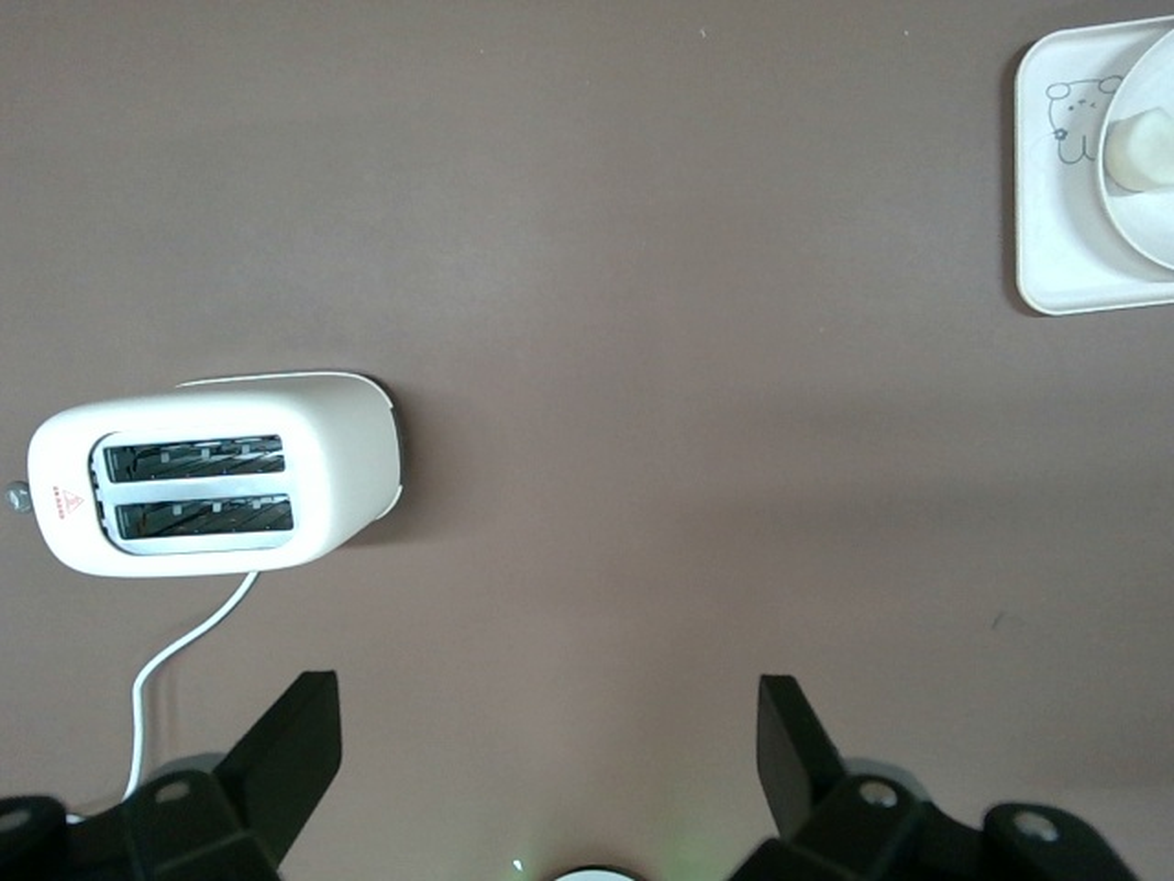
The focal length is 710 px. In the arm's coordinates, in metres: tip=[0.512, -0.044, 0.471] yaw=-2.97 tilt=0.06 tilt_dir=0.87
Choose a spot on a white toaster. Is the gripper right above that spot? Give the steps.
White toaster: pixel (211, 476)
Going straight down, the gripper lands at: (606, 450)
Gap right in the image ≈ -0.273 m
Gap up in the image ≈ 0.006 m (measured in the arm's xy plane; from this camera angle, the point appears below the landing spot)
Image right, in the arm's axes = (cos(yaw), sin(yaw)) = (cos(-2.97), sin(-2.97)) = (-0.985, -0.171)
Image up, in the arm's axes = (-sin(yaw), cos(yaw)) = (0.171, -0.985)
Move = gap right · image right + gap up · image up = -0.273 · (-0.985, -0.171) + 0.006 · (0.171, -0.985) = (0.270, 0.041) m
Target = tip + move = (0.512, -0.044) + (0.270, 0.041) = (0.782, -0.003) m
Distance to move = √(0.270² + 0.041²) = 0.273 m
Lined up (within 0.02 m)? 0.273 ≥ 0.02, so no
